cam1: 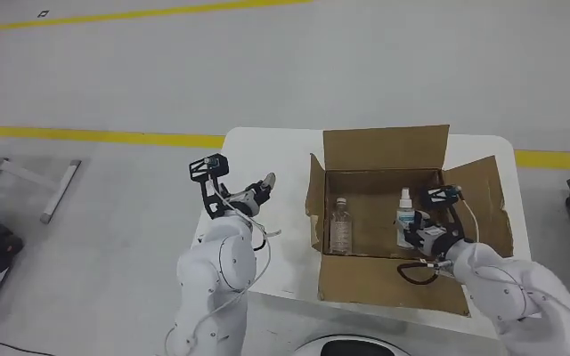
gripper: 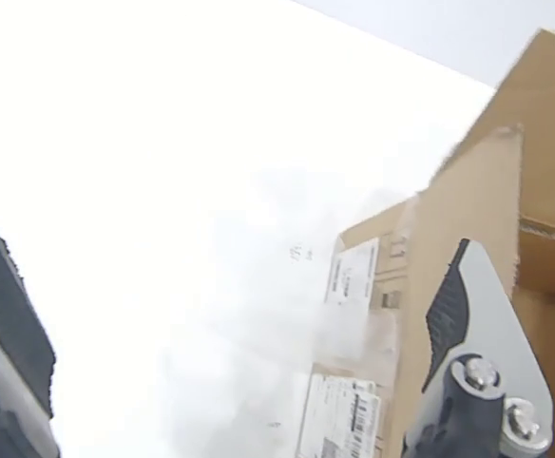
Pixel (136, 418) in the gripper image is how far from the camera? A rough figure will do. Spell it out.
three hundred ninety-seven millimetres
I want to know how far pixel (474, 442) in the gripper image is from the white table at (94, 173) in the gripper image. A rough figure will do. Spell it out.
four hundred nineteen millimetres
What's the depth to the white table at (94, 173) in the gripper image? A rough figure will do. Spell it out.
four hundred twenty-eight millimetres
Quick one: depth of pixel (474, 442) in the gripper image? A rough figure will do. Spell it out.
seventy-eight millimetres
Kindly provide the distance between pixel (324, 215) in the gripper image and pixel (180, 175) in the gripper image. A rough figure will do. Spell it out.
one hundred fifty-six millimetres
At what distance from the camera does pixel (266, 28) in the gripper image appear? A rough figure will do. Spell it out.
five hundred nine millimetres
